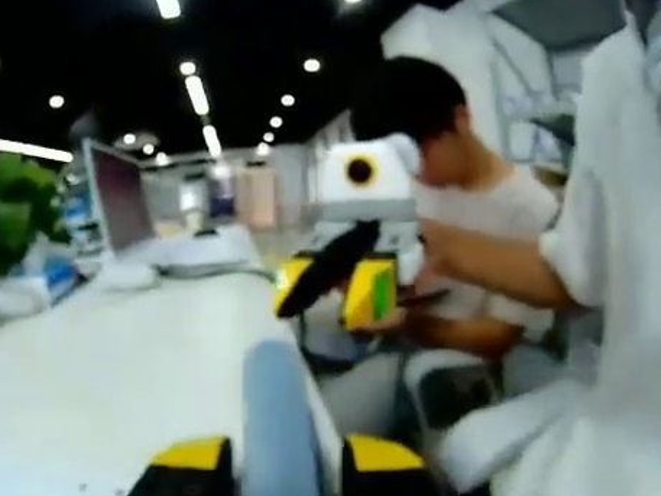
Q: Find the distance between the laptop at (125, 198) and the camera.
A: Approximately 0.564 meters.
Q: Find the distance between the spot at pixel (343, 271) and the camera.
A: Approximately 0.238 meters.
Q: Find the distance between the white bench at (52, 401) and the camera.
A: Approximately 0.121 meters.
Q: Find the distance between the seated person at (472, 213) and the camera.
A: Approximately 0.515 meters.
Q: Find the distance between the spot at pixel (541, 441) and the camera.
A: Approximately 0.186 meters.
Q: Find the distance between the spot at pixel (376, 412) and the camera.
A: Approximately 0.512 meters.
